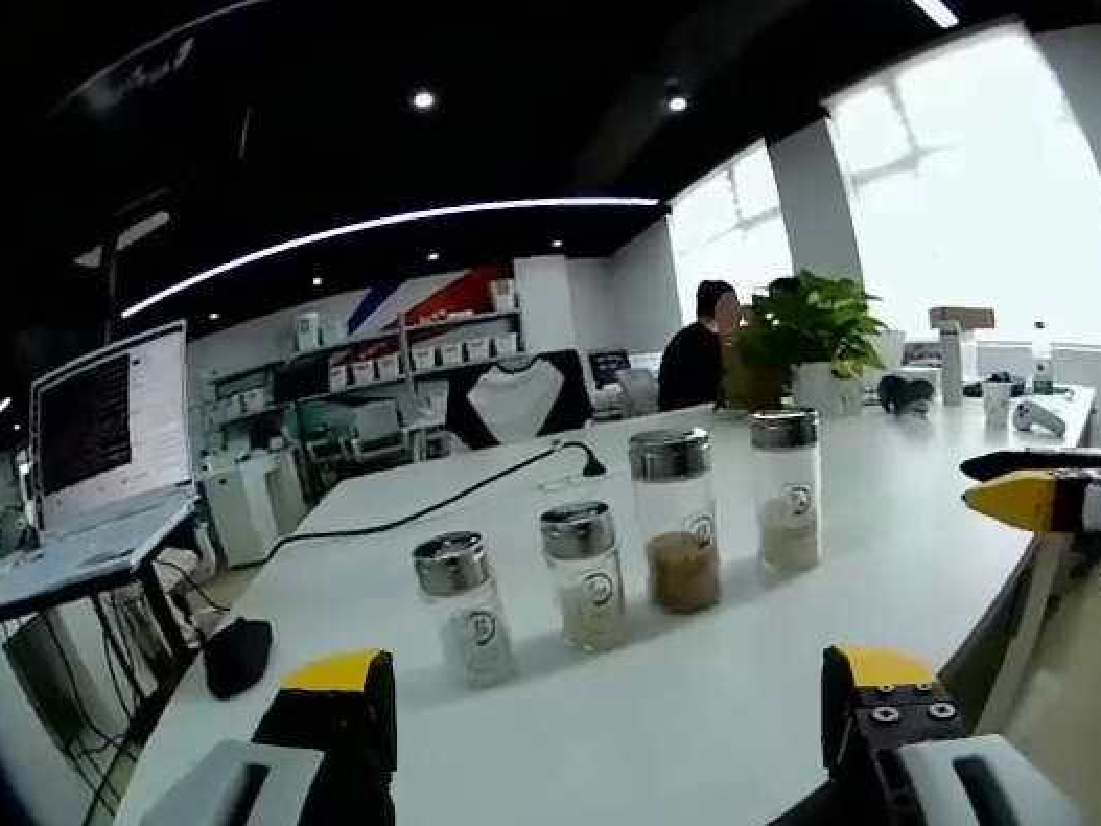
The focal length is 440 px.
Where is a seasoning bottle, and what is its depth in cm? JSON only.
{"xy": [669, 459], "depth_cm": 27.3}
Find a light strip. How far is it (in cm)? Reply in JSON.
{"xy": [558, 201], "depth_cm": 353.2}
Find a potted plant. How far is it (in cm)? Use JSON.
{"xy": [809, 329], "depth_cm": 96.0}
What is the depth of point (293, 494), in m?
3.266
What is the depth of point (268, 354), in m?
3.989
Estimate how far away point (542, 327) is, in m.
5.171
